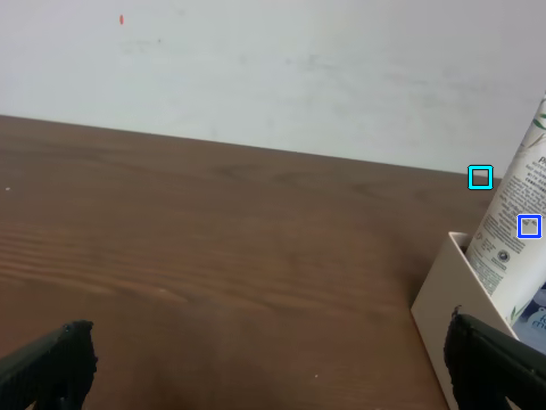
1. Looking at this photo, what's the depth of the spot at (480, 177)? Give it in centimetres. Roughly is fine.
65 centimetres.
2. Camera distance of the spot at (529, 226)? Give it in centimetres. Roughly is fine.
24 centimetres.
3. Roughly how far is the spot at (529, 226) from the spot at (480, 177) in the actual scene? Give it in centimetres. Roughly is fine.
47 centimetres.
